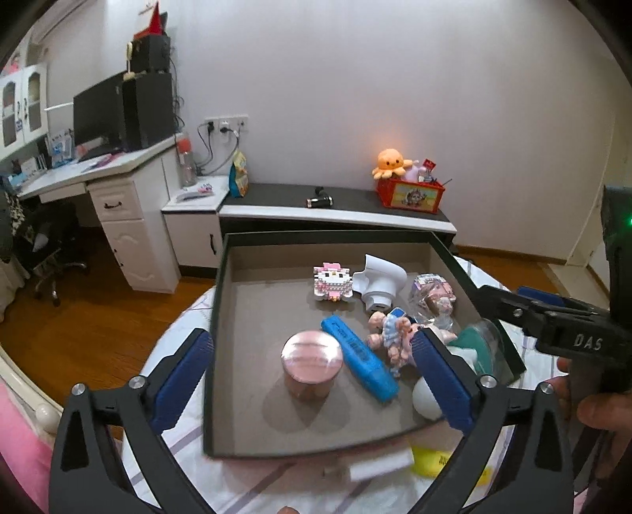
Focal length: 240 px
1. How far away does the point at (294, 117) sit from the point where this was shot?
108.7 cm
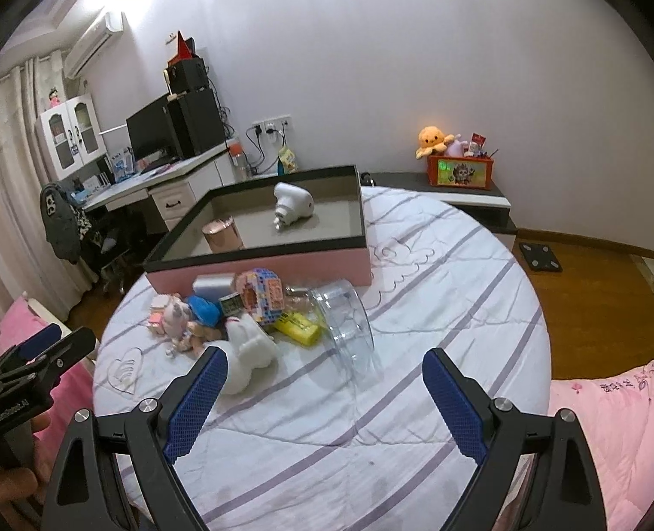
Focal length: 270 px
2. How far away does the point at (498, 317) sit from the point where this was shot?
20.5 cm
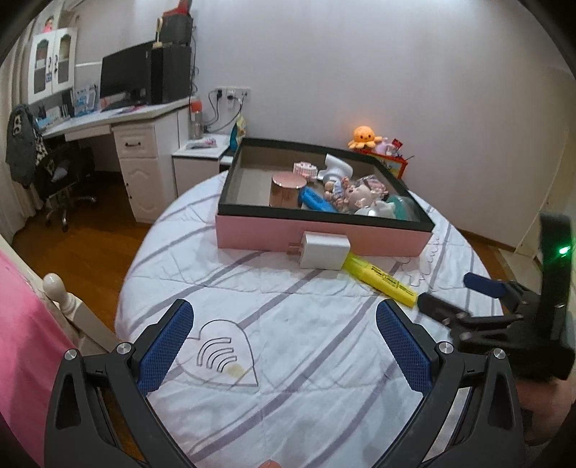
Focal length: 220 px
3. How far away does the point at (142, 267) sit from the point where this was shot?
20.4 cm
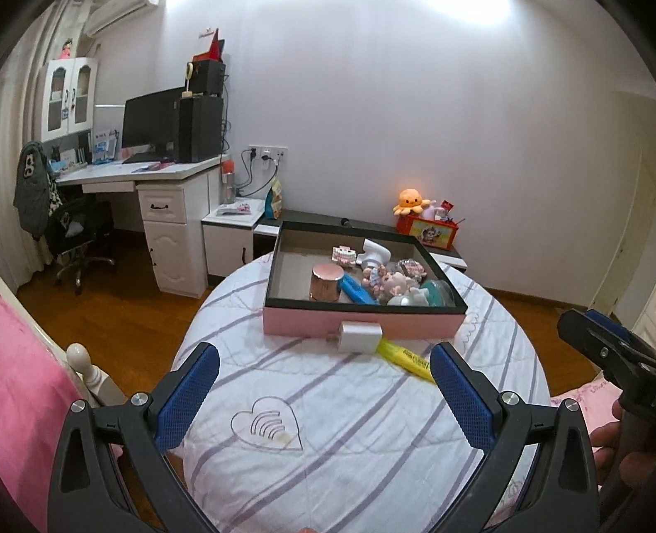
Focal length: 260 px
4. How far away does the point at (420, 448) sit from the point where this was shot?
19.5 cm
